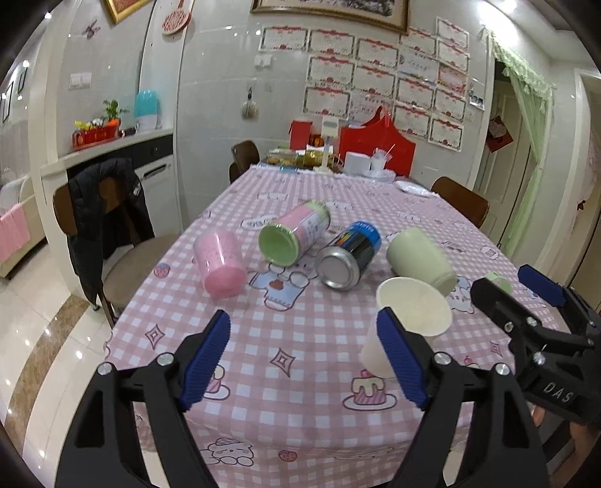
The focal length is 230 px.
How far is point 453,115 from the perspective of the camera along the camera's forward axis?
1.085 m

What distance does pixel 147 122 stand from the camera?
103.3cm

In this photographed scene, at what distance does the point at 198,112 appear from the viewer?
116.0cm

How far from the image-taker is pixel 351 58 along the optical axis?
0.976 metres

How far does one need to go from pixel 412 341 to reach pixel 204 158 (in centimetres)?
154.6

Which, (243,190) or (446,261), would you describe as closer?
(446,261)

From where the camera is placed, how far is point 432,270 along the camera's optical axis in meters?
0.273

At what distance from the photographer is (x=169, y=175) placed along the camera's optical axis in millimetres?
1284

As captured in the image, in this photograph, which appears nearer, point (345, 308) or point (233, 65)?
point (345, 308)

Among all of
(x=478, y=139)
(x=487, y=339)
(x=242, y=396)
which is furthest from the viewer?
(x=478, y=139)

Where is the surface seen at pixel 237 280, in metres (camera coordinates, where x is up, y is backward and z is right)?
(-0.035, -0.265, -0.076)

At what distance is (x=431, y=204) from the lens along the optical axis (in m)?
0.747

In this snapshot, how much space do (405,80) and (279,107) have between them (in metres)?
0.794

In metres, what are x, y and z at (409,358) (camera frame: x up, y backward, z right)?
(-0.043, -0.078, 0.043)

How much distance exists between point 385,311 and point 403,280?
109mm

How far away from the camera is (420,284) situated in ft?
0.660

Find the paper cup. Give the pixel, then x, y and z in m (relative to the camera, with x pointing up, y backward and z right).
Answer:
[412, 314], at (-0.061, -0.202, 0.108)

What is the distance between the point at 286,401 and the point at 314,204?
312 millimetres
